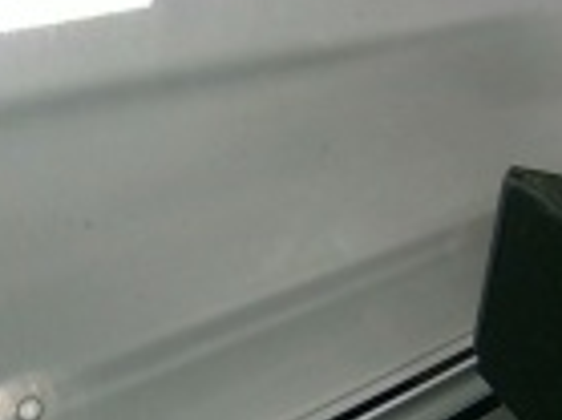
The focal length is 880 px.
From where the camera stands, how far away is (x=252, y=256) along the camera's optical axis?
0.588 feet

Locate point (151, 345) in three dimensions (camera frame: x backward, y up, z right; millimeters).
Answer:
(-157, -25, -24)

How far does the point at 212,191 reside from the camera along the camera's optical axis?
7.06 inches

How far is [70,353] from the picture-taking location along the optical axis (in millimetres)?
145

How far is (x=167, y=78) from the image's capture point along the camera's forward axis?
0.603 feet

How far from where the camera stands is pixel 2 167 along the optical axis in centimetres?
15.2

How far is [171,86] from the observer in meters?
0.183

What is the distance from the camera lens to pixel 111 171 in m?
0.166

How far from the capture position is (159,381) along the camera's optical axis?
0.511 feet

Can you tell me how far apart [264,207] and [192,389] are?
0.044 metres

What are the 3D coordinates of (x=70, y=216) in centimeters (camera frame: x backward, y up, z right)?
(-15.7, -0.1, -3.9)

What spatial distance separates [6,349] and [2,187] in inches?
1.18

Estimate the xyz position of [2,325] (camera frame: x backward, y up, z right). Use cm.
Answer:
(-13.9, -1.9, -4.6)

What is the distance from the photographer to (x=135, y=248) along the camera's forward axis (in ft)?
0.535
